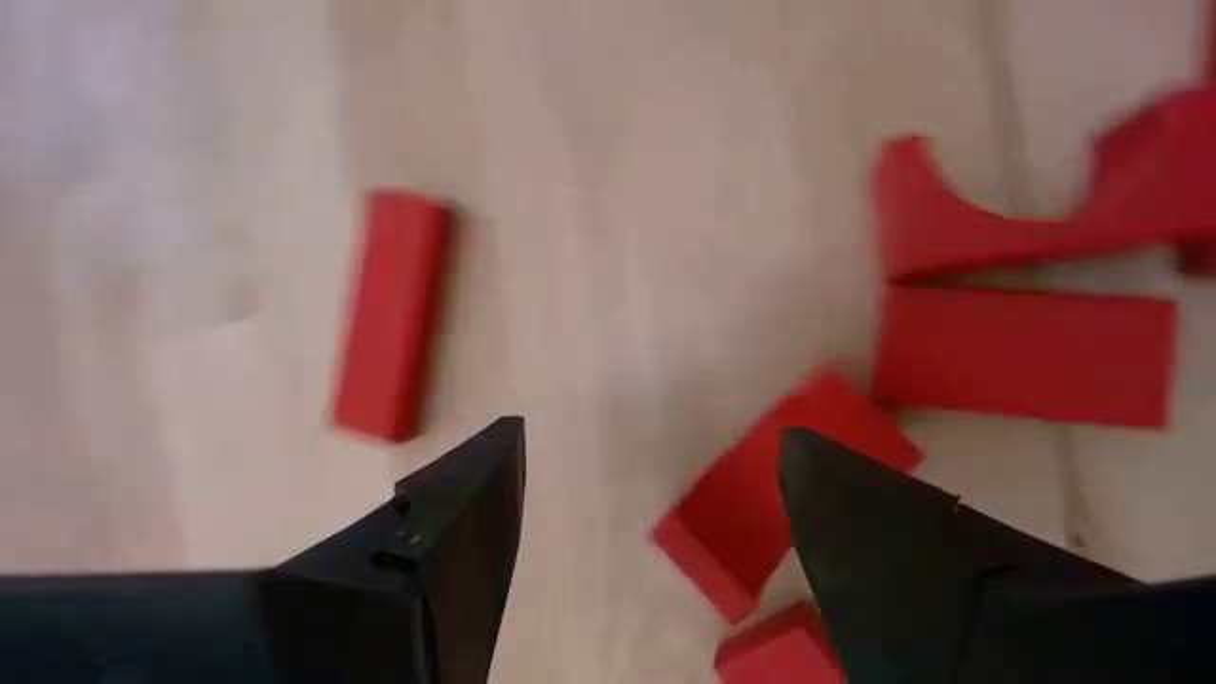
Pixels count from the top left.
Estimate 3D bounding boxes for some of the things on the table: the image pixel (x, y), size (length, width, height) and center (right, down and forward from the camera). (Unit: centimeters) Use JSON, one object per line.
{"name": "red rectangular block", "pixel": [384, 365], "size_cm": [7.3, 2.5, 1.6], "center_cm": [-6.5, -0.8, 19.2]}

